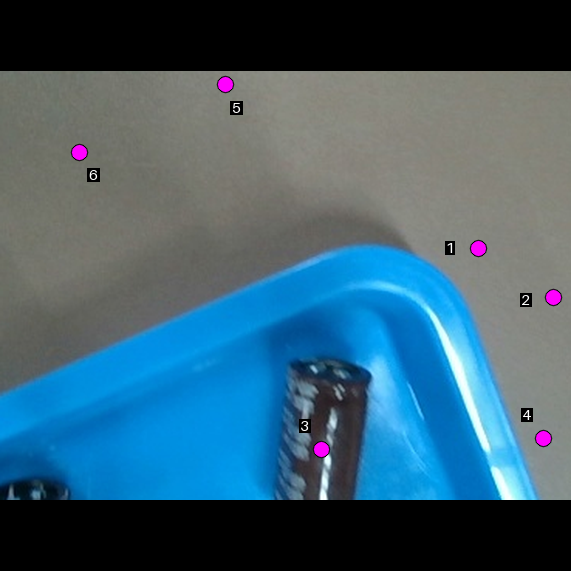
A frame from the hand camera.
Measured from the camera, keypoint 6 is 20.9 cm away.
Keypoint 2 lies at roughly 22.1 cm from the camera.
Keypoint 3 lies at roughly 19.0 cm from the camera.
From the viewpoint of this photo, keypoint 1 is 21.8 cm away.
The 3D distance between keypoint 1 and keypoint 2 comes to 3.4 cm.
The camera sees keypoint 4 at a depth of 22.9 cm.
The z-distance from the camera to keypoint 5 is 20.8 cm.
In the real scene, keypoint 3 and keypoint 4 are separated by 9.7 cm, point to point.
